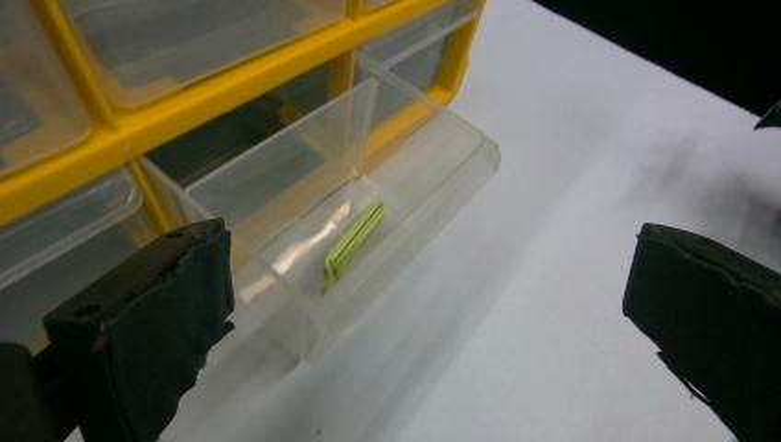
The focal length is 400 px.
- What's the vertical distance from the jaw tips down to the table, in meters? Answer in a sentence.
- To bring its tips level with the table, the hand must descend 0.131 meters.
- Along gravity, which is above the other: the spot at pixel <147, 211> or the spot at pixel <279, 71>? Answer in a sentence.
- Of the spot at pixel <147, 211> and the spot at pixel <279, 71>, the spot at pixel <279, 71> is higher.
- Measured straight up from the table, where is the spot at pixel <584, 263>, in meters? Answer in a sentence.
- Measured up from the table, the spot at pixel <584, 263> is at 0.000 meters.
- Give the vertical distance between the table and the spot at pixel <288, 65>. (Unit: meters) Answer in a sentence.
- The spot at pixel <288, 65> is 0.113 meters above the table.
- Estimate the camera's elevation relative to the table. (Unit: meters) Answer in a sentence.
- The lens's height over the table is 0.224 meters.
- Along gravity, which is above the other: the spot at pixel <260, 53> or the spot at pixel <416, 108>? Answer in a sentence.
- The one that's higher is the spot at pixel <260, 53>.
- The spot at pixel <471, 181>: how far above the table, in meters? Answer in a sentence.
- The spot at pixel <471, 181> is 0.099 meters above the table.
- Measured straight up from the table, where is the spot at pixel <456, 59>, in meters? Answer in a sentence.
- Measured up from the table, the spot at pixel <456, 59> is at 0.052 meters.
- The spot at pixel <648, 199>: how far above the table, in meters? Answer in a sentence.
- Relative to the table, the height of the spot at pixel <648, 199> is 0.000 meters.
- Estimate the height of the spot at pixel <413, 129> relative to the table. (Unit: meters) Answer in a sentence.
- Relative to the table, the height of the spot at pixel <413, 129> is 0.080 meters.
